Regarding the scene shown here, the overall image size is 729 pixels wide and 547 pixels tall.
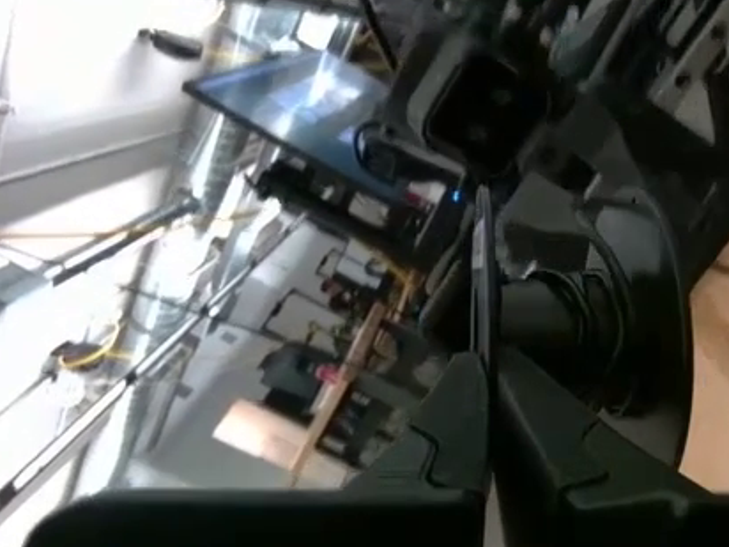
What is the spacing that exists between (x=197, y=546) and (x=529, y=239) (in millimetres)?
193

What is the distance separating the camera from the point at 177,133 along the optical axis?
4.559 metres

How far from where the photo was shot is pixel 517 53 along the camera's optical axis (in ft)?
0.775

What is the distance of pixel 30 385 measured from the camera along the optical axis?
402.3 cm

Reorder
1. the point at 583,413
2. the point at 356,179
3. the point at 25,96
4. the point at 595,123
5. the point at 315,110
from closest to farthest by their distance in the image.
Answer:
the point at 583,413 → the point at 595,123 → the point at 356,179 → the point at 315,110 → the point at 25,96

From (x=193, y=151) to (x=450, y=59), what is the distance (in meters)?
4.687

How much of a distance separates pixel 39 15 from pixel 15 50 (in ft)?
0.680

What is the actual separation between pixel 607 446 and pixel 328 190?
113.5cm

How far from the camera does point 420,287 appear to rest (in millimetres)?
1173

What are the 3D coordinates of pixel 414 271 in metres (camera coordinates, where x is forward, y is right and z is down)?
(1.168, 0.106, -0.004)

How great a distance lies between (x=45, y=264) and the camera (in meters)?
3.742

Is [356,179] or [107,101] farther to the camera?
[107,101]

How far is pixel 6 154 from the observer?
3.166 metres

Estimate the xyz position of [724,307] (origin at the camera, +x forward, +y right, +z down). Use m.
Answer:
(0.562, 0.381, 0.036)

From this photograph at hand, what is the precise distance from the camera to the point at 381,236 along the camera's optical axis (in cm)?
116.4

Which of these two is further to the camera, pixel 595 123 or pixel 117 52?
pixel 117 52

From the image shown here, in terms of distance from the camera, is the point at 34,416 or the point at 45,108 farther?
the point at 34,416

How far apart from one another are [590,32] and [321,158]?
0.547 meters

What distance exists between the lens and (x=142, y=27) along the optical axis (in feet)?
12.079

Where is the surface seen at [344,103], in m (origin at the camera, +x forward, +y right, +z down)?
(1.297, -0.041, -0.380)

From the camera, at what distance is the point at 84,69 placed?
340.4 cm

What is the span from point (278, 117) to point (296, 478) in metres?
2.587

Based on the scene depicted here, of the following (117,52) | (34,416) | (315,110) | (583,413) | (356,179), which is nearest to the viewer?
(583,413)
